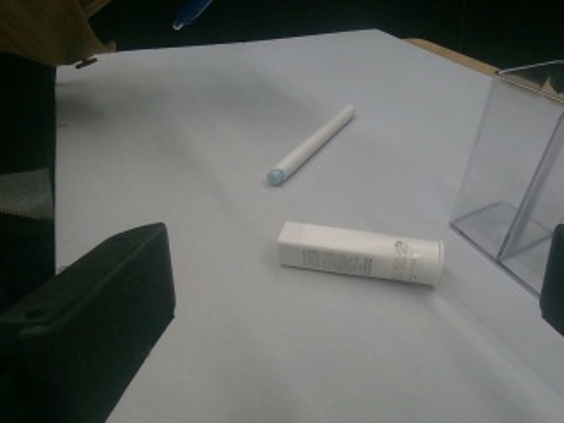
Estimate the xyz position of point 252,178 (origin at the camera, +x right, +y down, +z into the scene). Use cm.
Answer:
(-2.1, -2.5, 29.5)

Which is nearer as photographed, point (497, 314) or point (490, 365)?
point (490, 365)

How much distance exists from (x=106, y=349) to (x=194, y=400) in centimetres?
11.3

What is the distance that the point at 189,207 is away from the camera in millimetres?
268

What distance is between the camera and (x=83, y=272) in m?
0.067

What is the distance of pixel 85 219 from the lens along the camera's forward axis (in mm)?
257

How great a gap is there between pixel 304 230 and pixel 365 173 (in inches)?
4.24

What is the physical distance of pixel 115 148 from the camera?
33.1 centimetres

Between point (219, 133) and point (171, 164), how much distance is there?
0.064 m

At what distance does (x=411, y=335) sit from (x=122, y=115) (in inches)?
13.04

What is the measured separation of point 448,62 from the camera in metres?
0.527

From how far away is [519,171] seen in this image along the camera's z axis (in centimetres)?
18.8

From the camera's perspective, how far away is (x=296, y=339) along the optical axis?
18.4 centimetres

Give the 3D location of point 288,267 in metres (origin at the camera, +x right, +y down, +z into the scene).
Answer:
(0.004, 0.032, 0.222)

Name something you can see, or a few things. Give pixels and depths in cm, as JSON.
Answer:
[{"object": "marker", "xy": [312, 143], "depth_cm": 31.8}, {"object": "tube", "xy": [360, 252], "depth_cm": 20.1}]

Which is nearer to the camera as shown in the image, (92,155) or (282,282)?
(282,282)

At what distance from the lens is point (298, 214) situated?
26.0 cm
